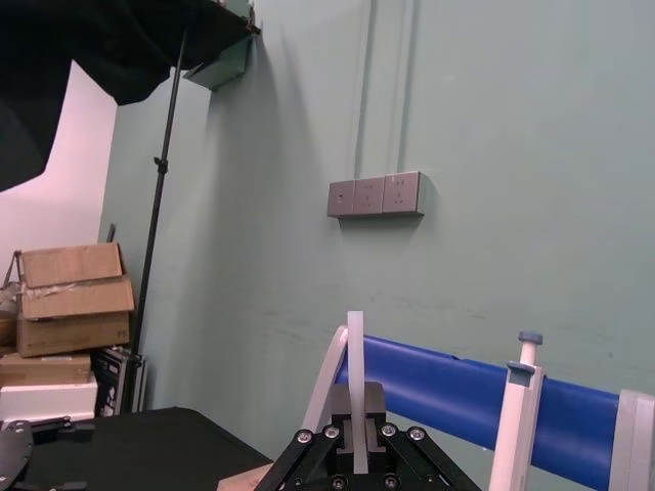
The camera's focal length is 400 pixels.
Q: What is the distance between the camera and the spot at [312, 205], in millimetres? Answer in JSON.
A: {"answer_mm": 1119}
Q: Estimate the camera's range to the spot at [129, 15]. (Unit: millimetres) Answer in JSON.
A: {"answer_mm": 1085}
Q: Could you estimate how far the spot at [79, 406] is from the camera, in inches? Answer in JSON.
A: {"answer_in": 61.2}
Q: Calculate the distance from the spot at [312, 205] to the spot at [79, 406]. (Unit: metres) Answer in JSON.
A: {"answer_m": 1.261}
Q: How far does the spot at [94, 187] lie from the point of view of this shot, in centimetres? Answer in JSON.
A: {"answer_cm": 251.4}
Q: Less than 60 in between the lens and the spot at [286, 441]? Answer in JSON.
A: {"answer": true}
